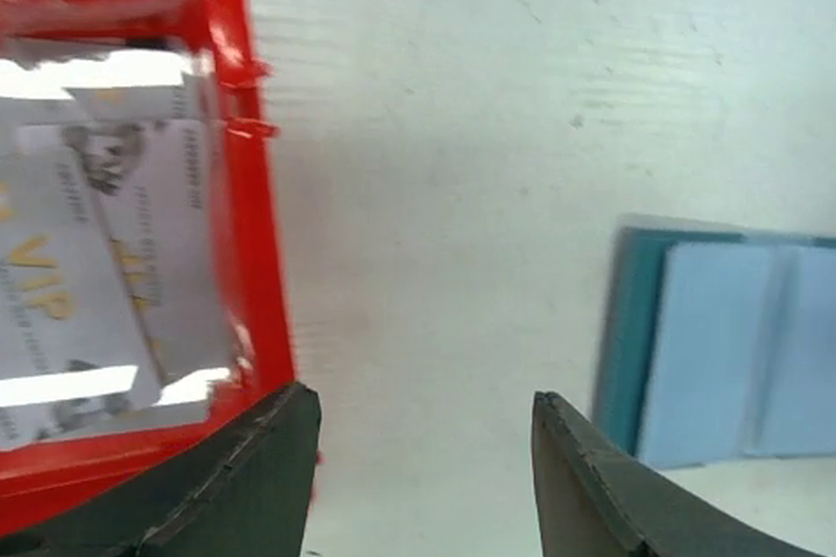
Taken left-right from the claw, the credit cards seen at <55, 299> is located 11.8 cm to the left.
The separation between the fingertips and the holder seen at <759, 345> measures 23.0 cm.
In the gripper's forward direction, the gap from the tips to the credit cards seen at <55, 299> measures 7.2 cm.
